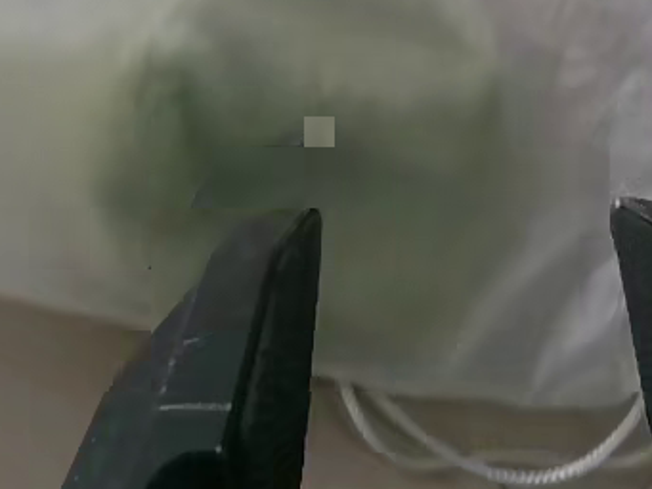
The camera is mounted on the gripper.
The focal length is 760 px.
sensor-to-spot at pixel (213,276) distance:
7.8cm.
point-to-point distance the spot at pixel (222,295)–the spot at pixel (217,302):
0.1cm.
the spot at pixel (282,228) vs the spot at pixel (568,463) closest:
The spot at pixel (282,228).
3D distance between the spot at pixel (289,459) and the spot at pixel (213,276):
2.0cm.
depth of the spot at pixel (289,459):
7.8cm.
